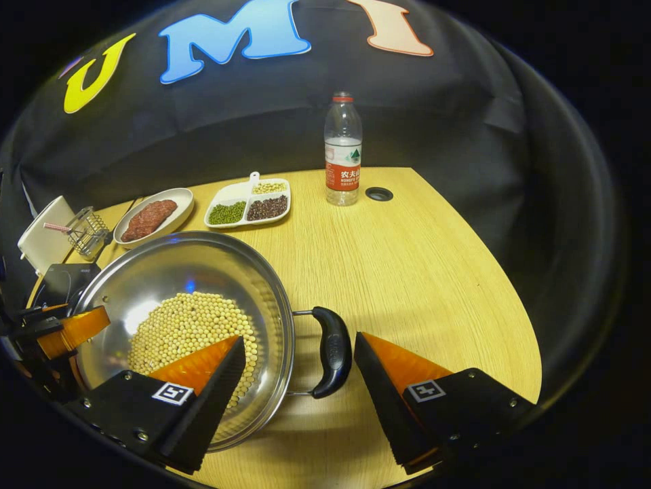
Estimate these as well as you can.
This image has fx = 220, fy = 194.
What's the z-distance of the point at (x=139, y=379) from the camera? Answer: It's roughly 5.1 cm from the lens.
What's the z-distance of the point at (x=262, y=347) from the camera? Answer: It's roughly 17.9 cm from the lens.
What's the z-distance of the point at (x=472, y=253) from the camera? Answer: It's roughly 28.3 cm from the lens.
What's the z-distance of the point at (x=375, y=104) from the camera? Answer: It's roughly 38.7 cm from the lens.
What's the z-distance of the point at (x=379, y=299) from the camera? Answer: It's roughly 23.7 cm from the lens.
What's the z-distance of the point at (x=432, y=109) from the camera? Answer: It's roughly 38.5 cm from the lens.
